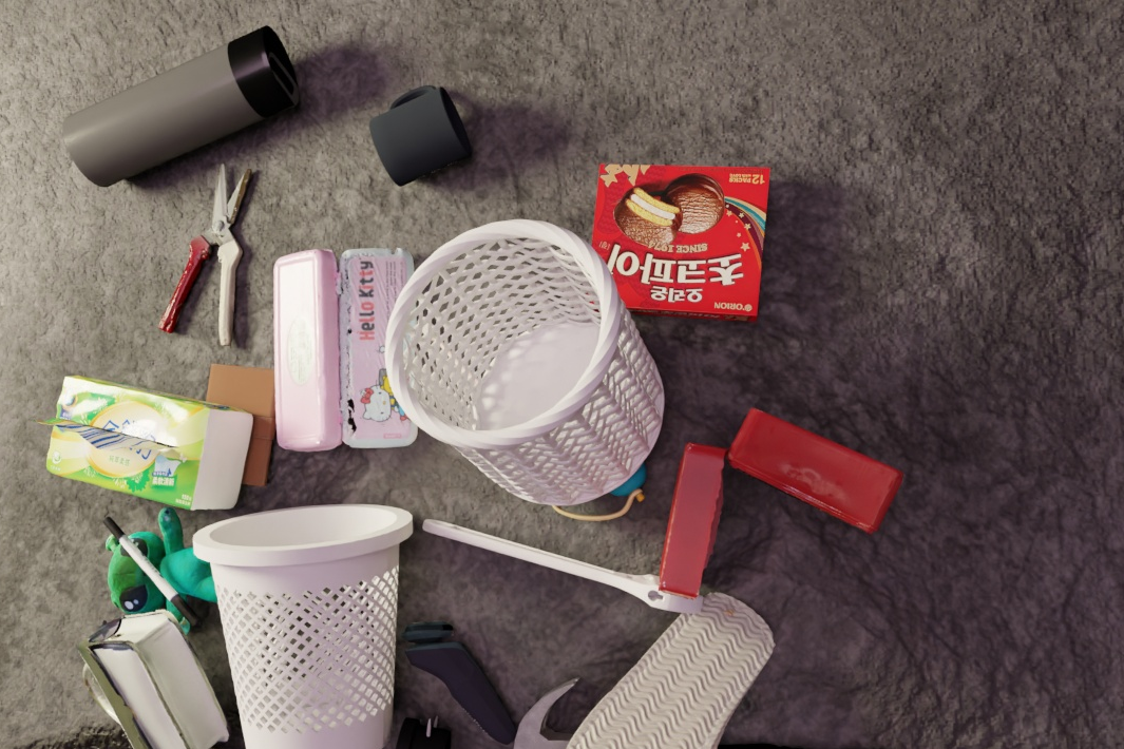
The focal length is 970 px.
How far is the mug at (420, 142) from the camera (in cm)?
95.9
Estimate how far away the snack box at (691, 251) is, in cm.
89.0
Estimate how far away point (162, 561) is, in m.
0.950
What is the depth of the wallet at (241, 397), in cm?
100.7
